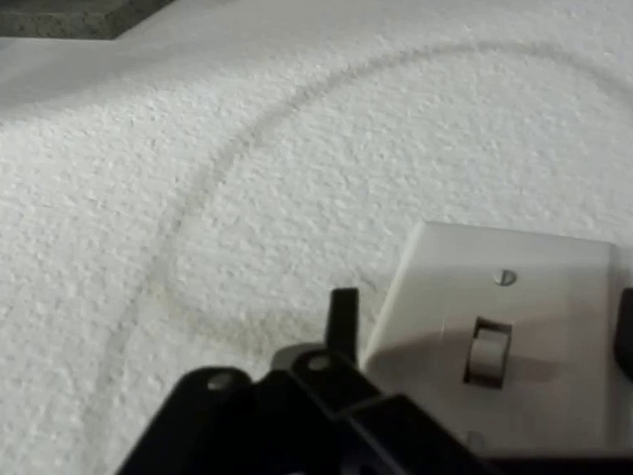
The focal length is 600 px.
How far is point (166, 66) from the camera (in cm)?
36.3
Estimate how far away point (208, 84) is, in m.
0.336
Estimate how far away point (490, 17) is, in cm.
38.6
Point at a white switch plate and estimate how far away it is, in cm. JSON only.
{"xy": [544, 417], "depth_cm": 15.1}
